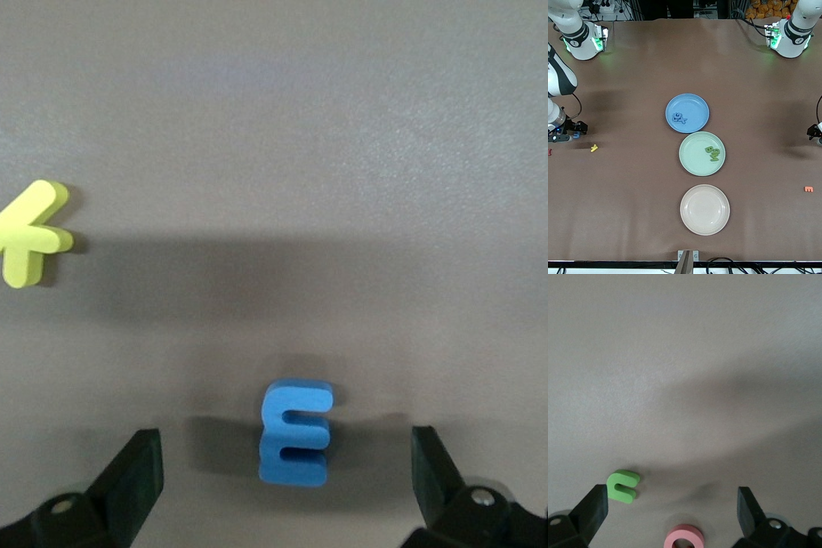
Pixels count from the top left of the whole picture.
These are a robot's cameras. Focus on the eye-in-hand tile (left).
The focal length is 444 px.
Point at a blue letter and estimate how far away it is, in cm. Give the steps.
Location: (295, 434)
Opposite edges: (290, 485), (299, 378)
Apparent size = √((299 - 290)² + (485 - 378)²) = 107 px
True size ≈ 3.8 cm
Depth = focal length × true size / apparent size = 444 × 3.8 / 107 = 15.8 cm
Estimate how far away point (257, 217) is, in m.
0.147
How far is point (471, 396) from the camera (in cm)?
15.4
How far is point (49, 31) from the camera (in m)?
0.139
